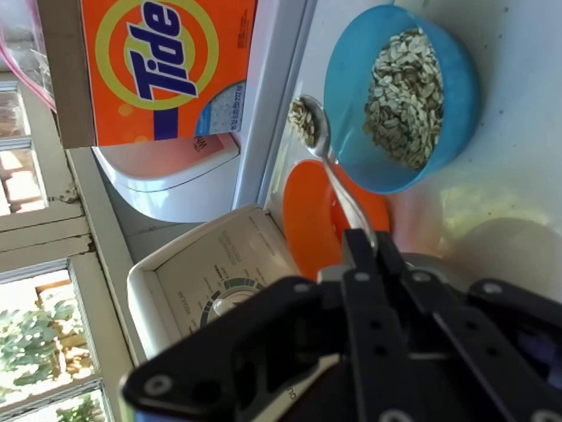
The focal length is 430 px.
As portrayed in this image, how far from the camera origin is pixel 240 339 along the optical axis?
0.322 feet

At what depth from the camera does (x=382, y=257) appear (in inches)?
5.71

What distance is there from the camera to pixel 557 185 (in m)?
0.238

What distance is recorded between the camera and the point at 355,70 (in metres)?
0.320

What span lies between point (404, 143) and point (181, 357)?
248 mm

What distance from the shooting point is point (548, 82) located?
232 mm

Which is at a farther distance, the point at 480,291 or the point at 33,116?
the point at 33,116

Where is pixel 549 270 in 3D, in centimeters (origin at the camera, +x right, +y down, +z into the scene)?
(15.8, 3.5, 25.0)

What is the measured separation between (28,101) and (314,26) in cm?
96.1

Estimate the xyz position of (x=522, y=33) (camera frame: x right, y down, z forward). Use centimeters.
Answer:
(13.5, -9.9, 23.9)

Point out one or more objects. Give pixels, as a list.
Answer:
- silver spoon (345, 196)

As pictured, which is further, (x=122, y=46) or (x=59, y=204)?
(x=59, y=204)

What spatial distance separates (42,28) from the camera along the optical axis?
1.312 ft

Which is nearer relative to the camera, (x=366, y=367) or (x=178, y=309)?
(x=366, y=367)

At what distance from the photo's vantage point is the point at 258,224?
0.512 metres

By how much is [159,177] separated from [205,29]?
0.684 ft

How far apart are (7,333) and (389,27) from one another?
3.529 metres

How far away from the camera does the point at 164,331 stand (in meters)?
0.455
